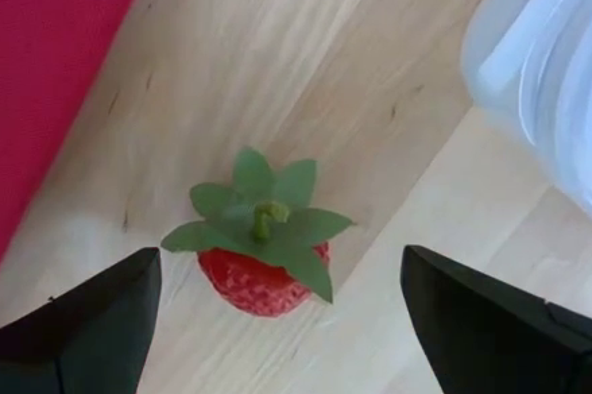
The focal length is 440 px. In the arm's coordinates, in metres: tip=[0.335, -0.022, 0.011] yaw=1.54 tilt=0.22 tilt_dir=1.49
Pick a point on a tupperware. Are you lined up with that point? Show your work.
Tupperware: at (580, 68)
Where the gripper would land: (279, 263)
Offset right in the picture ≈ 0.037 m
Offset up in the picture ≈ 0.050 m
Picture right, in the arm's axes = (cos(yaw), sin(yaw)) = (cos(1.54), sin(1.54)) = (0.031, 1.000)
Picture up, in the arm's axes = (-sin(yaw), cos(yaw)) = (-1.000, 0.031)
Move = offset right * picture right + offset up * picture up = 0.037 * (0.031, 1.000) + 0.050 * (-1.000, 0.031) = (-0.049, 0.039) m
New position = tip + move = (0.335, -0.022) + (-0.049, 0.039) = (0.286, 0.017) m
Length of the move = sqrt((-0.049)^2 + 0.039^2) = 0.063 m
Lined up (within 0.02 m)? 0.063 >= 0.02, so no
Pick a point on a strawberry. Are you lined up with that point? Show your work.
Strawberry: at (263, 244)
Where the gripper would land: (279, 263)
Offset right in the picture ≈ -0.006 m
Offset up in the picture ≈ 0.011 m
Picture right, in the arm's axes = (cos(yaw), sin(yaw)) = (cos(1.54), sin(1.54)) = (0.031, 1.000)
Picture up, in the arm's axes = (-sin(yaw), cos(yaw)) = (-1.000, 0.031)
Move = offset right * picture right + offset up * picture up = -0.006 * (0.031, 1.000) + 0.011 * (-1.000, 0.031) = (-0.011, -0.006) m
New position = tip + move = (0.335, -0.022) + (-0.011, -0.006) = (0.324, -0.028) m
Length of the move = sqrt((-0.011)^2 + (-0.006)^2) = 0.013 m
Lined up (within 0.02 m)? 0.013 < 0.02, so yes
